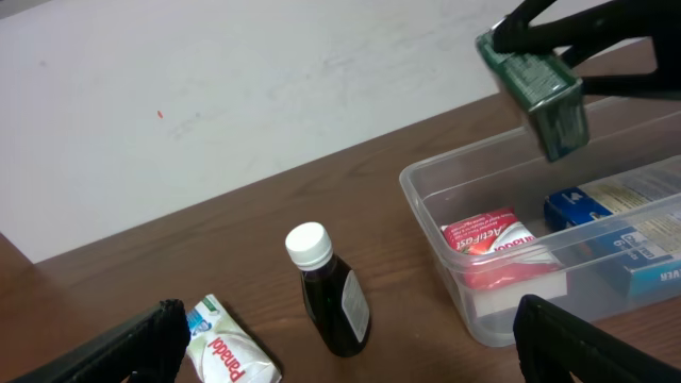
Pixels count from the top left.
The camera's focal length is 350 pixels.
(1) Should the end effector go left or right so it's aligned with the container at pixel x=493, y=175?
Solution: Right.
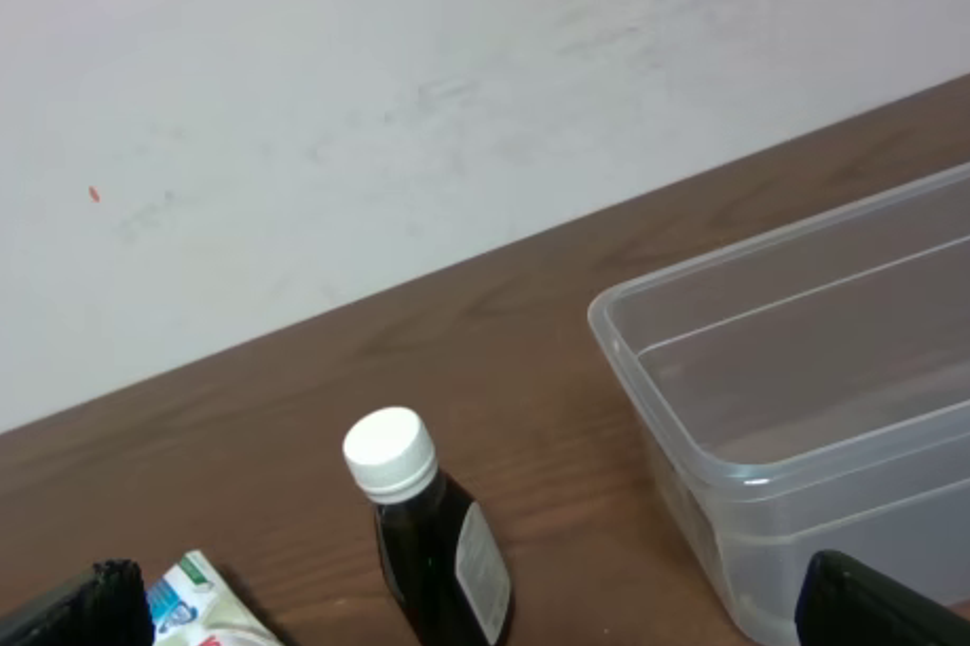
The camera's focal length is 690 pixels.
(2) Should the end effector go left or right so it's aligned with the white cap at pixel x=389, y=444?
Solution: Left.
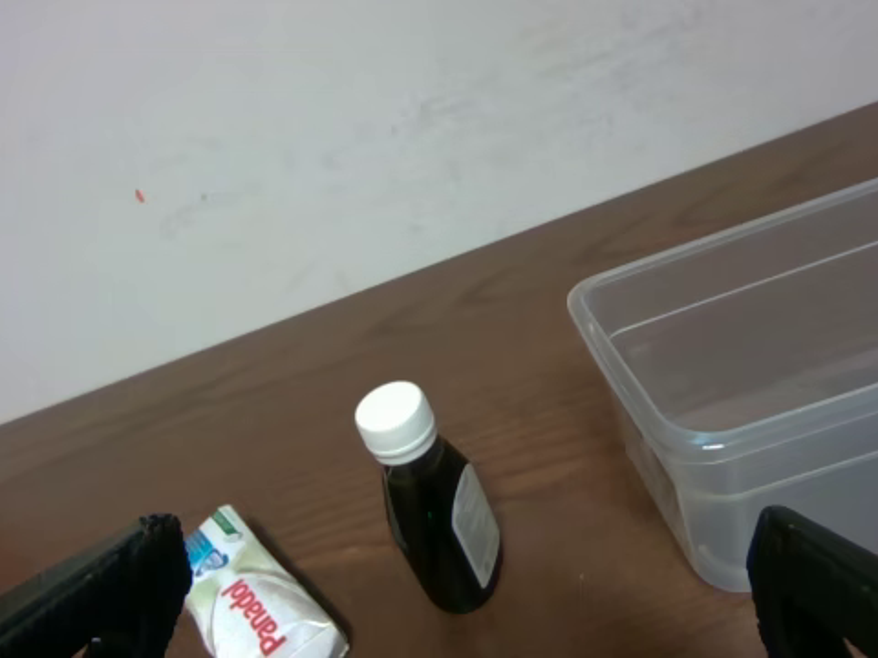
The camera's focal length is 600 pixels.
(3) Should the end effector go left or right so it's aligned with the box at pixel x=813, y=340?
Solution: Right.
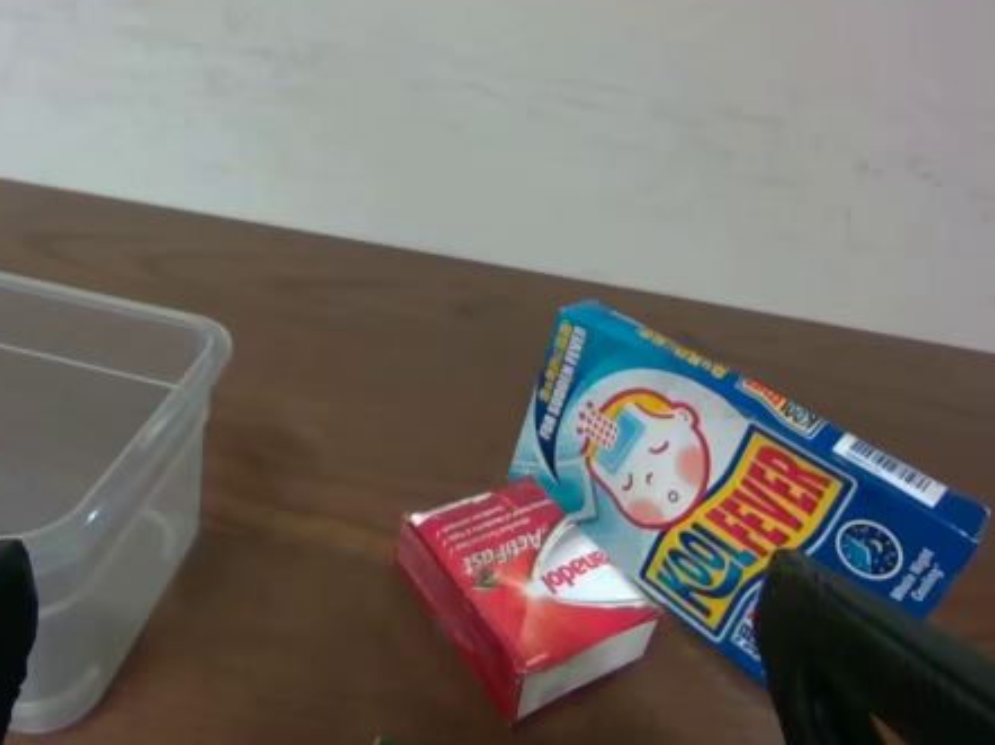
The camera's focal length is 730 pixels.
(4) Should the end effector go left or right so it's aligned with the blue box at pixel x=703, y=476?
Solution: Right.
